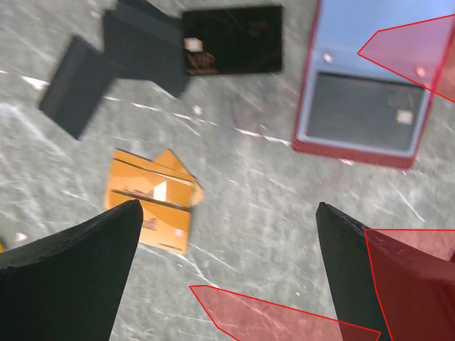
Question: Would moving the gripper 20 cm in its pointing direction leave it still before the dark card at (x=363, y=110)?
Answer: no

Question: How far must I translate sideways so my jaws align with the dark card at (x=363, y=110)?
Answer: 10.5 cm right

